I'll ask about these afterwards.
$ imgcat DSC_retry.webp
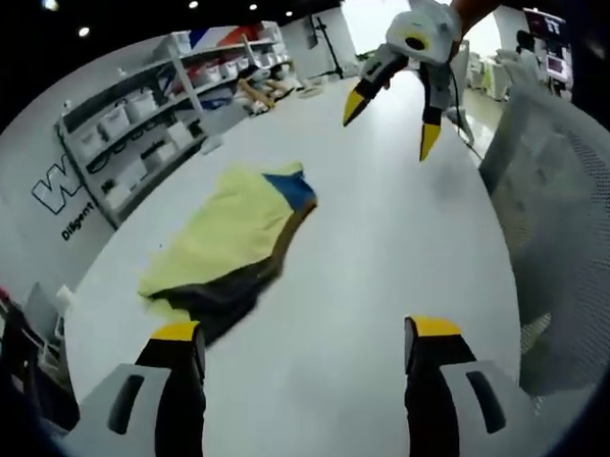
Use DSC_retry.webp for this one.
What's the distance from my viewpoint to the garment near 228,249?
29.0 cm
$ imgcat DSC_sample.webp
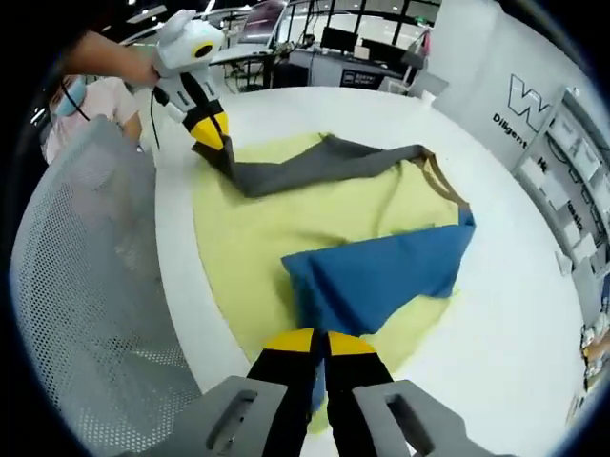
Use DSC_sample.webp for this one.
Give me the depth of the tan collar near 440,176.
32.8 cm
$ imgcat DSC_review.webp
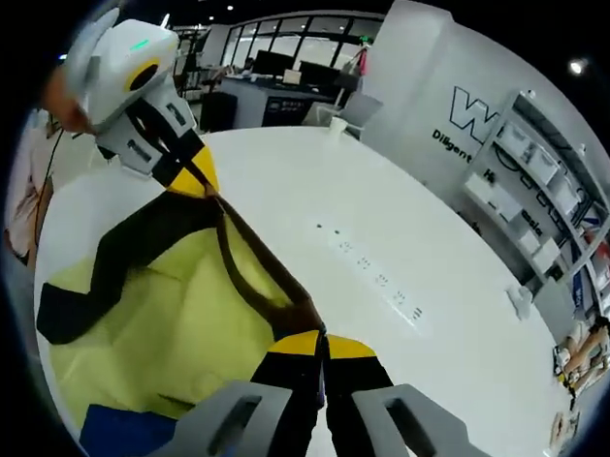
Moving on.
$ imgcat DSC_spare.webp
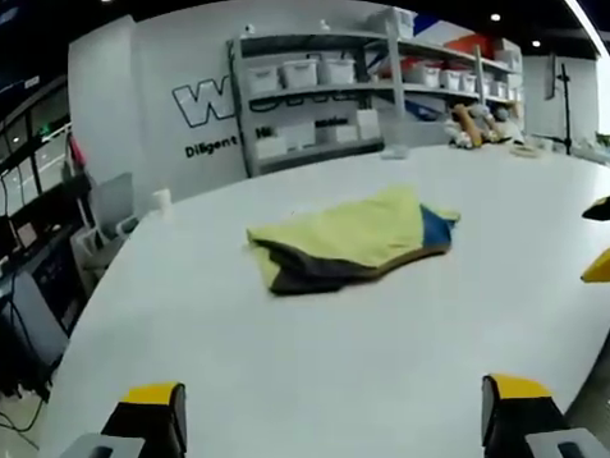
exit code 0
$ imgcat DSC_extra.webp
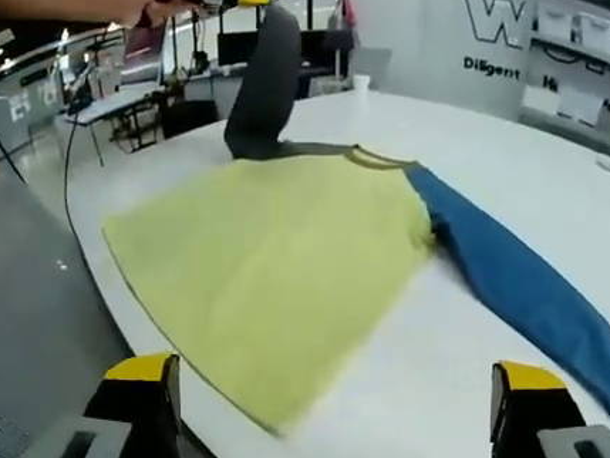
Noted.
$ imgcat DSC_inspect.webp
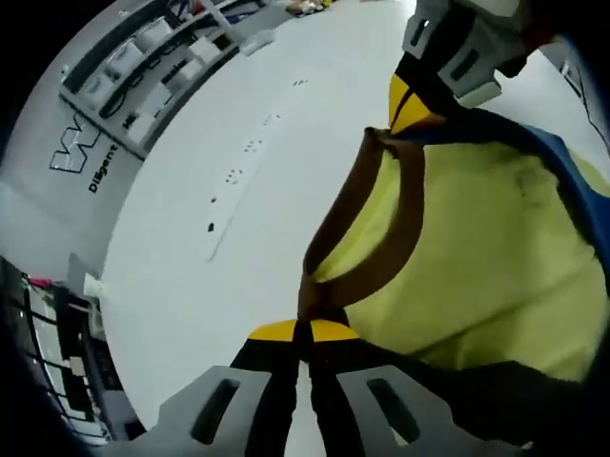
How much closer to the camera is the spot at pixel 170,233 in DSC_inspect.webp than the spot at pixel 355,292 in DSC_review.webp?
5.2 cm
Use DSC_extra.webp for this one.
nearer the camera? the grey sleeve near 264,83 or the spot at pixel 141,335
The spot at pixel 141,335
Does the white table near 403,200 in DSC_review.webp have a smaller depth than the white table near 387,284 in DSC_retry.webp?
No
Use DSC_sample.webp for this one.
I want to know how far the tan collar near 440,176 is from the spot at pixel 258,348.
40.2 cm
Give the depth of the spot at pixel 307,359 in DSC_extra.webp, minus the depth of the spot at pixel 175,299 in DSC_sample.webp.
4.8 cm
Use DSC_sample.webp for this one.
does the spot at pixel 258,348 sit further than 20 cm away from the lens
No
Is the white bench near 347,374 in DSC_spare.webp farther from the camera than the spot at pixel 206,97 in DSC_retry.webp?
No
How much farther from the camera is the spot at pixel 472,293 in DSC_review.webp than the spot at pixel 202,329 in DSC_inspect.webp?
19.2 cm
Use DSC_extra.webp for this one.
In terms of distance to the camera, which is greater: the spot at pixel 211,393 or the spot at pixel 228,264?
The spot at pixel 228,264
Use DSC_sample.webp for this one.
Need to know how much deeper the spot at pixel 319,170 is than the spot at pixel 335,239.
4.6 cm
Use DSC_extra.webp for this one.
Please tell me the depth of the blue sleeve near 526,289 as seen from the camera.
23.0 cm
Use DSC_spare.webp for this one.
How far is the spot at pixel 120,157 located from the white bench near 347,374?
277.6 cm
